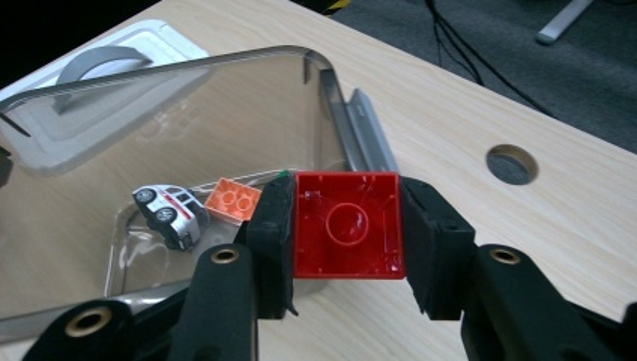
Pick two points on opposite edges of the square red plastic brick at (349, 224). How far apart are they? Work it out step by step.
Physical size ≈ 3.1 cm
Edges: (349, 172), (349, 277)
Apparent size = 277 − 172 = 105 px
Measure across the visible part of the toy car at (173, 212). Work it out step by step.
Physical size ≈ 6.3 cm
Edges: (146, 185), (199, 239)
Apparent size = √((199 − 146)² + (239 − 185)²) = 76 px
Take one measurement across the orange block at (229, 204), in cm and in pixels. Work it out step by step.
Physical size ≈ 3.4 cm
Edges: (224, 220), (238, 183)
Apparent size = √((238 − 224)² + (220 − 183)²) = 40 px
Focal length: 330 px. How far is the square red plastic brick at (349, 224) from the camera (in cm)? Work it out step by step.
Depth = focal length × physical size / apparent size = 330 × 3.1 / 105 = 9.7 cm
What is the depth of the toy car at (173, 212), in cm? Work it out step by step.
Depth = focal length × physical size / apparent size = 330 × 6.3 / 76 = 27.4 cm
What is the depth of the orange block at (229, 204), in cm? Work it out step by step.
Depth = focal length × physical size / apparent size = 330 × 3.4 / 40 = 28.1 cm
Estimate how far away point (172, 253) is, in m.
0.291
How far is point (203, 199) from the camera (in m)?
0.317
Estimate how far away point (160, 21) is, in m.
0.471
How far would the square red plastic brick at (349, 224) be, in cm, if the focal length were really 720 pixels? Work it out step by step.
Depth = focal length × physical size / apparent size = 720 × 3.1 / 105 = 21.3 cm
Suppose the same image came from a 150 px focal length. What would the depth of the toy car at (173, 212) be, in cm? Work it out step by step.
Depth = focal length × physical size / apparent size = 150 × 6.3 / 76 = 12.4 cm
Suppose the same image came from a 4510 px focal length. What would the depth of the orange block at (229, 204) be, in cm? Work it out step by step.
Depth = focal length × physical size / apparent size = 4510 × 3.4 / 40 = 383.4 cm
